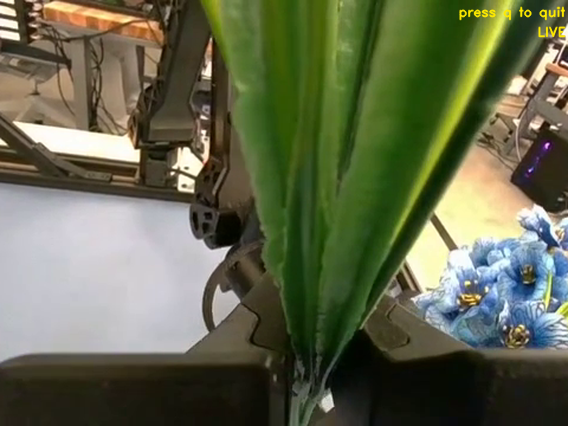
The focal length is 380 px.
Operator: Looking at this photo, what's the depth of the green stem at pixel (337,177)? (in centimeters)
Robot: 6.1
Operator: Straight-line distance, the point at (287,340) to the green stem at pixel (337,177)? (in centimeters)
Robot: 2.8
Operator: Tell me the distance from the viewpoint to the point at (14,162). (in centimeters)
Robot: 55.7
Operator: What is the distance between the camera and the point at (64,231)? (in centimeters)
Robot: 49.4
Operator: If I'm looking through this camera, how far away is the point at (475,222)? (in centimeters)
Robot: 247.3
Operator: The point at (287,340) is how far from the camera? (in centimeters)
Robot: 6.3
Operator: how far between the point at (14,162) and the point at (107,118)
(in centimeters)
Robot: 124.7
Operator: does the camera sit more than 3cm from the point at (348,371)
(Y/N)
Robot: Y
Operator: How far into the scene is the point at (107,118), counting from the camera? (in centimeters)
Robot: 168.8
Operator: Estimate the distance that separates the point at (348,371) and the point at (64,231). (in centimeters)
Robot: 51.4
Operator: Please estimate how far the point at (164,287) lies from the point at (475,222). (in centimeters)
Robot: 243.3
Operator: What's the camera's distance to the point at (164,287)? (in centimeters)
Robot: 46.0
